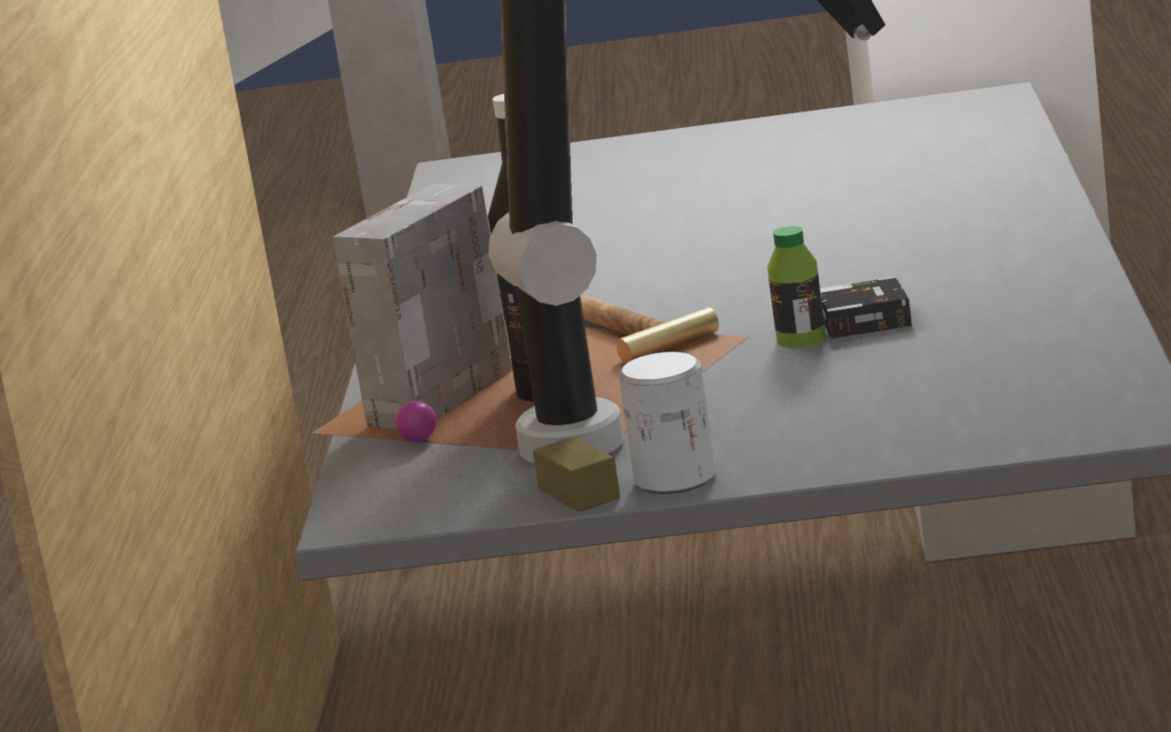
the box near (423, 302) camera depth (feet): 9.0
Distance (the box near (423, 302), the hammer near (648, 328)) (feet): 0.9
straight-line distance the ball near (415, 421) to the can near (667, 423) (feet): 1.1
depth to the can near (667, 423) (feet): 8.2
